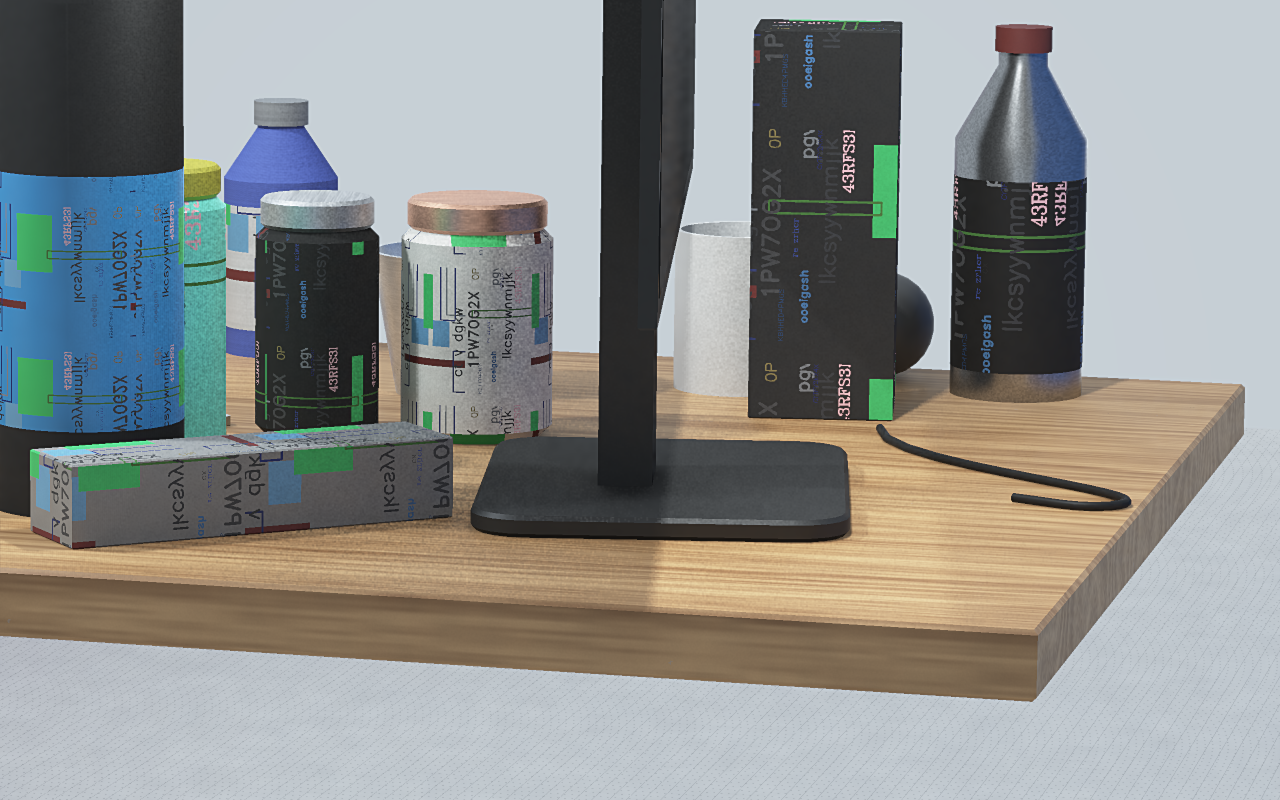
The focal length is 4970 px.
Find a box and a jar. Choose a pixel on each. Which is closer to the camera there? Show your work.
Box: at (240, 484), depth ≈ 219.7 cm
Jar: at (316, 311), depth ≈ 243.5 cm
Comparison: 219.7 < 243.5
Closer to the camera: box
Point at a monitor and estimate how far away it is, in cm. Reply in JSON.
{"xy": [628, 453], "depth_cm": 228.0}
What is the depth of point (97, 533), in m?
2.167
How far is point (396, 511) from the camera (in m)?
2.237
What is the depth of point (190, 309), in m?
2.340
